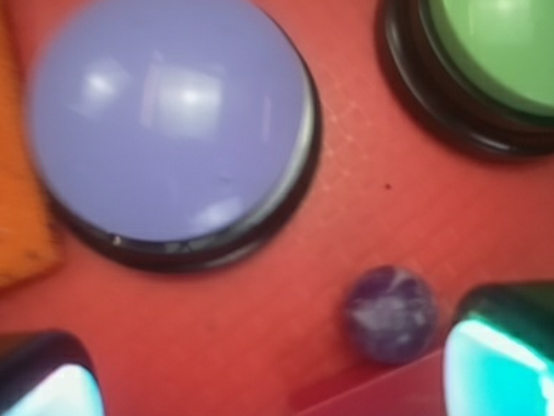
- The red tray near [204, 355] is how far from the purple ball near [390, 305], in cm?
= 5.7
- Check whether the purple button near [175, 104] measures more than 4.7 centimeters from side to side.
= yes
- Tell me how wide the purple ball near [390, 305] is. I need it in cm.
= 2.4
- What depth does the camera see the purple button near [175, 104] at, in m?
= 0.113
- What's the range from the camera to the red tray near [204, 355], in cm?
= 13.7
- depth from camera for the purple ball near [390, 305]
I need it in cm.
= 12.1
